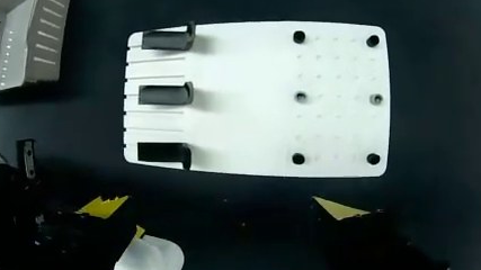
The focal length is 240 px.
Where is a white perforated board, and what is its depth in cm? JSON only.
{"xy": [246, 124], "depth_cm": 23.8}
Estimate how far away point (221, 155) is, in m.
0.24
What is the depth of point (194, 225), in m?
0.26
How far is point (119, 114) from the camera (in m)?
0.28
